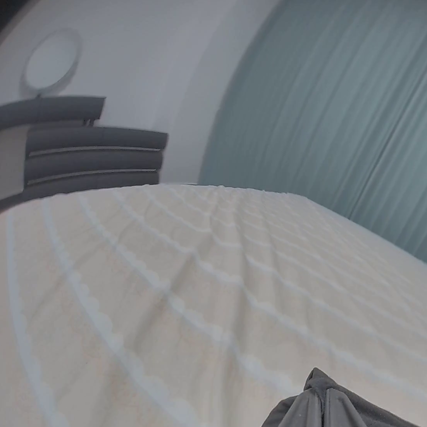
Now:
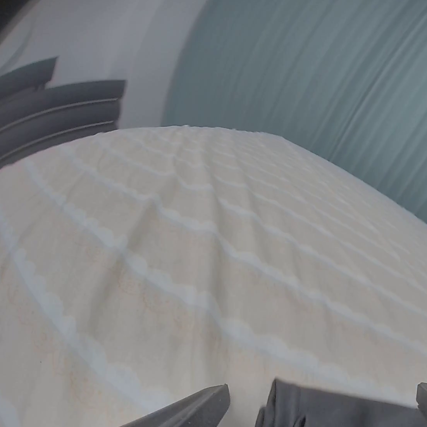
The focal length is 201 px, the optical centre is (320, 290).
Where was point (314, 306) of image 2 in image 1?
[320, 351]
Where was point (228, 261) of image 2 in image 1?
[250, 309]
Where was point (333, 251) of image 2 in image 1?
[343, 304]
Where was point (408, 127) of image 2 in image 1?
[421, 182]
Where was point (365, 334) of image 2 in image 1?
[366, 379]
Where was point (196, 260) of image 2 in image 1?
[224, 306]
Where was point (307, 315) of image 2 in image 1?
[313, 358]
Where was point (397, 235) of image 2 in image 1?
[411, 287]
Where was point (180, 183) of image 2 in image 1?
[215, 240]
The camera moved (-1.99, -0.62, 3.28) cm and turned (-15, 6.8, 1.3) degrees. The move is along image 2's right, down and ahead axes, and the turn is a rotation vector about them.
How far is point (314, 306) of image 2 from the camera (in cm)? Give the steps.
Match in image 1: (320, 351)
Lens distortion: small
Without the rotation = (320, 351) rotated by (15, -6.8, -1.3) degrees = (297, 297)
Shift in x = 297 - 314 = -17 px
Pixels from centre = 297 - 320 = -23 px
Depth = (focal length * move right - pixels from centre * move ahead) / shift = (201 * (-1.99) - (-23) * 3.28) / (-17) = (-399.99 - (-75.44)) / (-17) = -324.55 / (-17) = 19.1 cm
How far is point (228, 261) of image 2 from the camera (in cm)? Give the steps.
Match in image 1: (250, 309)
Lens distortion: too large to triangulate
Depth ≈ 17.8 cm
